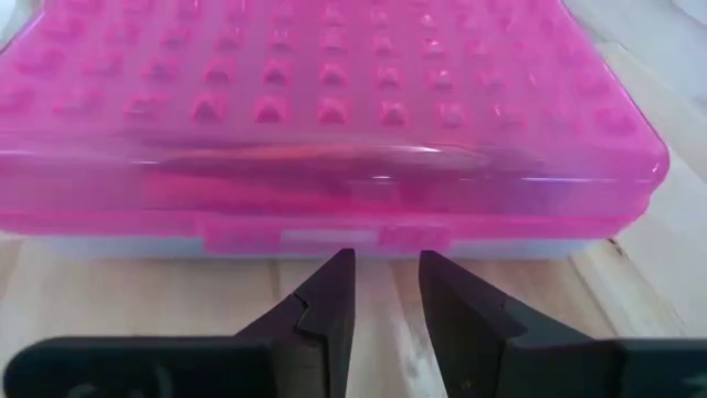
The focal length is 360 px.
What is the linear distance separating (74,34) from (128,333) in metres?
0.096

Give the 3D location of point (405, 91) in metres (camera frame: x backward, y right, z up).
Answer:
(-0.103, 0.015, 0.032)

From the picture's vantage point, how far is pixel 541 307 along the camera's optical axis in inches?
5.48

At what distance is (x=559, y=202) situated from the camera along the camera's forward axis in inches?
4.24

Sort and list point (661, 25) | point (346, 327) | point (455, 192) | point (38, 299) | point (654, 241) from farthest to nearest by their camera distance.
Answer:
point (661, 25) → point (654, 241) → point (38, 299) → point (455, 192) → point (346, 327)

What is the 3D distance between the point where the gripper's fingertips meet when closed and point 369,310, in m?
0.033

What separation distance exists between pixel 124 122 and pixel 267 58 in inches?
1.67

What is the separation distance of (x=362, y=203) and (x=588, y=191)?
0.067 m

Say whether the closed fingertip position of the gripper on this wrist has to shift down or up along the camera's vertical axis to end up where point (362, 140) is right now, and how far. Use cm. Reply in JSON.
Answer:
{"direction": "up", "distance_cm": 3.4}

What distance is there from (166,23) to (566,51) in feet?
0.429

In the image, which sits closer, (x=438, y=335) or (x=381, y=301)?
(x=438, y=335)

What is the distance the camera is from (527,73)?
11.3cm

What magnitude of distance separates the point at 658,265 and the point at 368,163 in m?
0.148

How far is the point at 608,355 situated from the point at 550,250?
0.352ft

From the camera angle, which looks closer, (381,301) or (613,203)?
(613,203)

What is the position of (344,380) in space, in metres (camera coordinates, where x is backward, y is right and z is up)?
(-0.084, -0.002, -0.042)

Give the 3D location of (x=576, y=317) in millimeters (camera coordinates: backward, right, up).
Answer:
(-138, 86, -45)

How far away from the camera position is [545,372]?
0.048m

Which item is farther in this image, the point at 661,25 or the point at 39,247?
the point at 661,25

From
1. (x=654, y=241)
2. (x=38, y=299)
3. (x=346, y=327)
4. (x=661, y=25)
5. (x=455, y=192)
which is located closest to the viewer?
(x=346, y=327)

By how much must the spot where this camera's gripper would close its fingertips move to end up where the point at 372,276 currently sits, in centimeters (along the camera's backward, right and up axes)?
(-3.2, -0.3, -1.1)

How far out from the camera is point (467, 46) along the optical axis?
4.61 inches

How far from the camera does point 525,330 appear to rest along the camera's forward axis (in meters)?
0.060

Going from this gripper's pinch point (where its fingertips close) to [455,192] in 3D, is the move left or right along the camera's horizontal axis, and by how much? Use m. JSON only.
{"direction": "right", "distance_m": 0.018}

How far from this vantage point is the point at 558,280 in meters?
0.147

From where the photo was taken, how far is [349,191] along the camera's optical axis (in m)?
0.097

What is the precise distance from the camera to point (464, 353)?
74 millimetres
